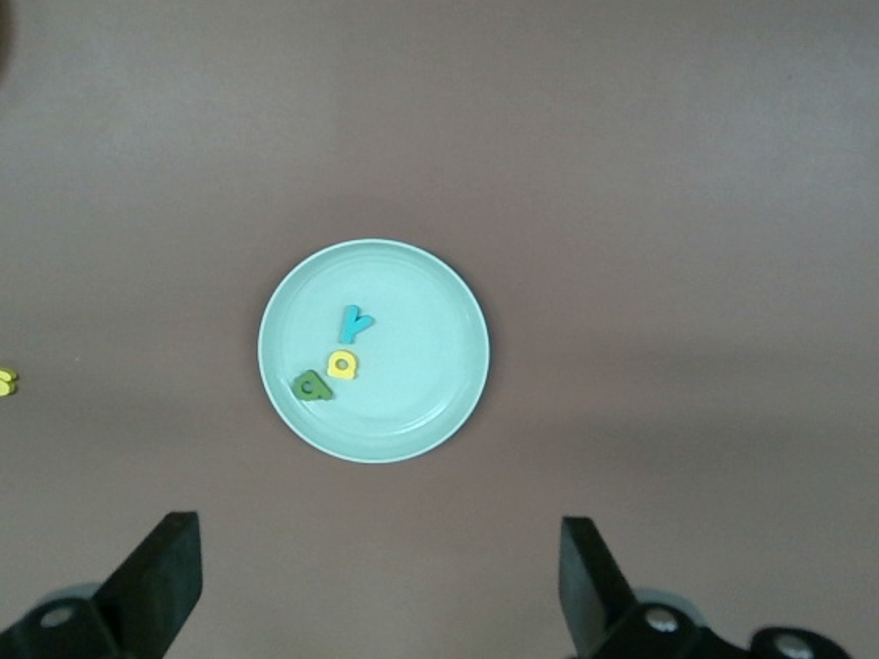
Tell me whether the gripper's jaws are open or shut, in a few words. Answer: Wide open
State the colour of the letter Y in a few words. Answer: Bright blue
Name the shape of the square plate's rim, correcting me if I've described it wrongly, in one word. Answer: Round
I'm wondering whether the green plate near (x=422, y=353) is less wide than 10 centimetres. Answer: no
